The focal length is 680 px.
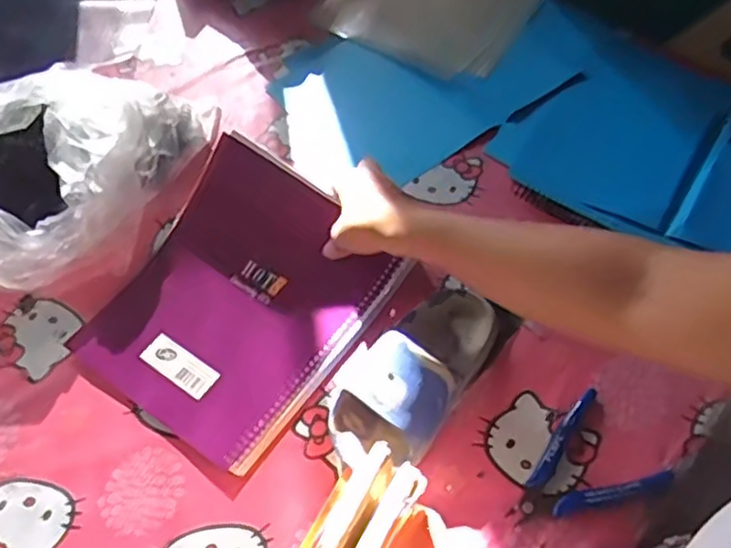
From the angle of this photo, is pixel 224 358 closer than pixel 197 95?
Yes

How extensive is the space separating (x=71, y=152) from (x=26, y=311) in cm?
15.3

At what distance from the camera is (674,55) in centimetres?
73.0

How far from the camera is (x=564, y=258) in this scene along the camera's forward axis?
0.443 m

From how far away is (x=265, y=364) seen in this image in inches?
23.01

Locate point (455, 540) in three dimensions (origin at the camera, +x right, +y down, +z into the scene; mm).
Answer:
(66, 196, 496)

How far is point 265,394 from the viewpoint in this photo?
57.1cm

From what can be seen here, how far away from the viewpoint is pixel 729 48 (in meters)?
0.692

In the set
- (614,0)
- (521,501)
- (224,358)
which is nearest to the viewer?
(521,501)

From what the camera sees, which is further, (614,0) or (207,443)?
(614,0)

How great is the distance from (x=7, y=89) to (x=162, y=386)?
0.329 meters

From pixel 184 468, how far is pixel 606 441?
0.334 metres

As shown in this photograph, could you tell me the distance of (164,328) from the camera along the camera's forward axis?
2.006 feet

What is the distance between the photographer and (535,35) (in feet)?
2.703

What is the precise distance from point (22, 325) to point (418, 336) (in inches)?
14.33

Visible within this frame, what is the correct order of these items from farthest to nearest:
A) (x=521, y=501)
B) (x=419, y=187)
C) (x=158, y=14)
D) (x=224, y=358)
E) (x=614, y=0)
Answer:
(x=158, y=14), (x=614, y=0), (x=419, y=187), (x=224, y=358), (x=521, y=501)

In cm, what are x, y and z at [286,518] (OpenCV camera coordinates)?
(-6.0, 18.6, 52.1)

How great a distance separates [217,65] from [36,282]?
1.116 feet

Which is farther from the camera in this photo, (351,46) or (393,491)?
(351,46)

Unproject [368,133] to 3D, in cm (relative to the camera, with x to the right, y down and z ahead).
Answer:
(0.4, -16.9, 81.9)

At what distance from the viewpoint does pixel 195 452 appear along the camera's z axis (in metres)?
0.553

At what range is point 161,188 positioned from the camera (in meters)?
0.703

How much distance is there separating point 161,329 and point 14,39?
23.86 inches
